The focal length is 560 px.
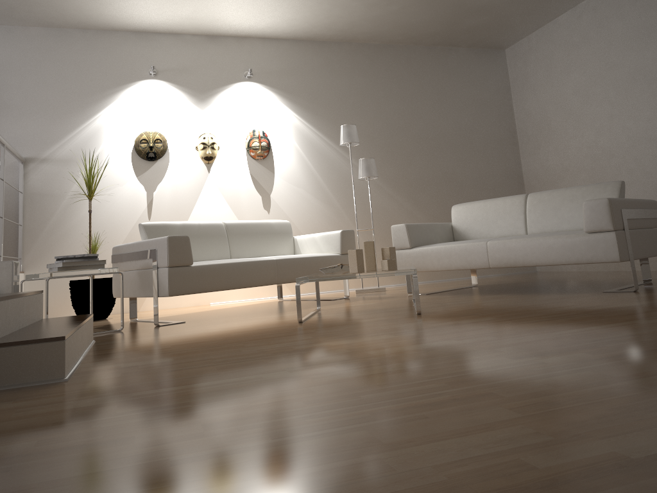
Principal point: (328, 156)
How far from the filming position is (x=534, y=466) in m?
0.88

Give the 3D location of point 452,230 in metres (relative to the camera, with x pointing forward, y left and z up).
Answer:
(4.95, -1.09, -0.65)

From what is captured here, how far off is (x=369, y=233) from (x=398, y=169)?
0.83m

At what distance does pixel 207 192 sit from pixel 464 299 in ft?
9.58

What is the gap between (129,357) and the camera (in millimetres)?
2381

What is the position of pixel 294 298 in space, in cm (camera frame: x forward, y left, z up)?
(533, 32, -135)

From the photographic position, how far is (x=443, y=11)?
5899 mm

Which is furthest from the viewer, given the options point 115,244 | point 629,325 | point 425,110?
point 425,110

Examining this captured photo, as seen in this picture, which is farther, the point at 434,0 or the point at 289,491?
the point at 434,0

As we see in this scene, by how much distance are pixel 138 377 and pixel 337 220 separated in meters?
4.23

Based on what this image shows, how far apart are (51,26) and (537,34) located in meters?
5.31

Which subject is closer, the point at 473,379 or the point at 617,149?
the point at 473,379

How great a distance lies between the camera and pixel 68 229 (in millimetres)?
5240

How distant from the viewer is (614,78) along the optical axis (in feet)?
18.3

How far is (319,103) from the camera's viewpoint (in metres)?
6.27

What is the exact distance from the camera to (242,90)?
6.03m

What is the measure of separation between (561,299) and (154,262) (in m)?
2.59

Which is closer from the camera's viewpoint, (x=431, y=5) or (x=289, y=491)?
(x=289, y=491)

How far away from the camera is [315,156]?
20.1 feet

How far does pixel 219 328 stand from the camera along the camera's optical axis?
323cm

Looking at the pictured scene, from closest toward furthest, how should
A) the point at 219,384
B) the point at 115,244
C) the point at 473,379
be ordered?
1. the point at 473,379
2. the point at 219,384
3. the point at 115,244

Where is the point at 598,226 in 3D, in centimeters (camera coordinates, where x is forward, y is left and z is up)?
(346, -166, -43)

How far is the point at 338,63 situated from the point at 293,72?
559 millimetres
